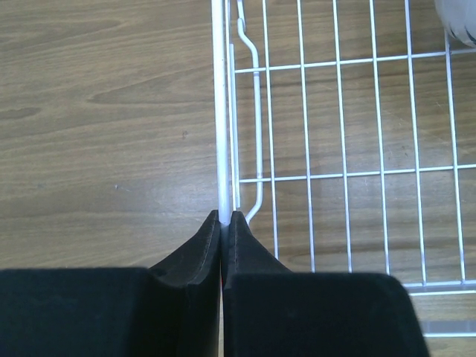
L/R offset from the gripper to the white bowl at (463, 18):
right 6 in
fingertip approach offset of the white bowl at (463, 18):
4 in
